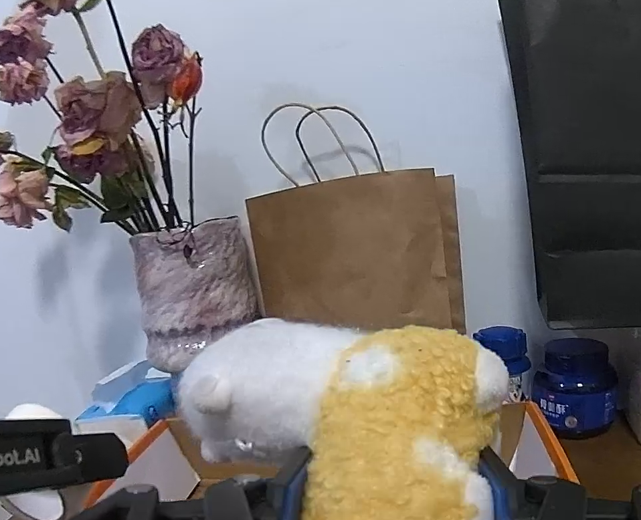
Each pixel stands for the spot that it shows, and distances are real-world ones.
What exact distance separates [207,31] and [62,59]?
0.882 ft

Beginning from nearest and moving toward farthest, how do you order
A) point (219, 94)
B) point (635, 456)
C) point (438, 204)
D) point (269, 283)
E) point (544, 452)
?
point (544, 452) < point (635, 456) < point (438, 204) < point (269, 283) < point (219, 94)

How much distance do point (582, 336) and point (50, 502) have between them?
497 mm

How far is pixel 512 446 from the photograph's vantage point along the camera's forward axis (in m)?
0.362

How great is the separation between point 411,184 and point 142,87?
0.257m

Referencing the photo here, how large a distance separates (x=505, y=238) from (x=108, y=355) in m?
0.574

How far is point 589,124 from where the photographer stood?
34.7 centimetres

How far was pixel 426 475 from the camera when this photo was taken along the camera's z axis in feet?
0.329

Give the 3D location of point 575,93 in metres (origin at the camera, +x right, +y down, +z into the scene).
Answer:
(0.198, -0.143, 0.350)

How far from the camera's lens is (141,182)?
46.2 cm

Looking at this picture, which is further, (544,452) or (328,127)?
(328,127)

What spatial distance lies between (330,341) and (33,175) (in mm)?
432

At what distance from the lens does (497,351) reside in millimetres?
441

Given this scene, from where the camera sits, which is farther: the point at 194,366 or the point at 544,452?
the point at 544,452

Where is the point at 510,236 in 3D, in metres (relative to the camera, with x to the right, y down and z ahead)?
(0.192, -0.027, 0.482)

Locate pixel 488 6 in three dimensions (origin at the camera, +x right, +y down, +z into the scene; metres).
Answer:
(0.162, -0.274, 0.454)

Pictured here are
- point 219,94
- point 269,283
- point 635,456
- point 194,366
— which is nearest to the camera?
point 194,366

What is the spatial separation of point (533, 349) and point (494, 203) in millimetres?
160

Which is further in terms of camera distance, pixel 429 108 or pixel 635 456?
pixel 429 108

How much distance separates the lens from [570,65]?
1.145 feet

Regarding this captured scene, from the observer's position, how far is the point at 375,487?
0.100 m

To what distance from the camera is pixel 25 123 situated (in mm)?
697

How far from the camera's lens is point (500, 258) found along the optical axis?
489 millimetres
